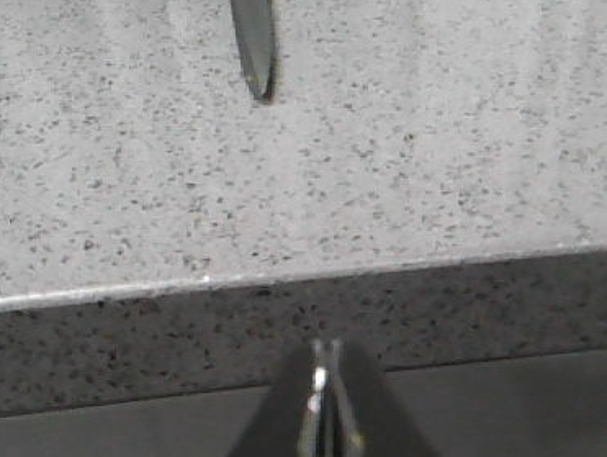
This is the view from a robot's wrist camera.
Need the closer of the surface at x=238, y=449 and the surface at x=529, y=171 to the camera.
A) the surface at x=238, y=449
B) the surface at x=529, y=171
A)
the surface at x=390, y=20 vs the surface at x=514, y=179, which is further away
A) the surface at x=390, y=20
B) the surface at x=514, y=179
A)
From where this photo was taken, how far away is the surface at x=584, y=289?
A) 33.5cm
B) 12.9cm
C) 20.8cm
C)
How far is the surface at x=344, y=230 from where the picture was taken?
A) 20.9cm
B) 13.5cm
A)
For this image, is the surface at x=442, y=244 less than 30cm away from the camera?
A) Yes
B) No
A)
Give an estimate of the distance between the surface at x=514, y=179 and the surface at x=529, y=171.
0.6cm
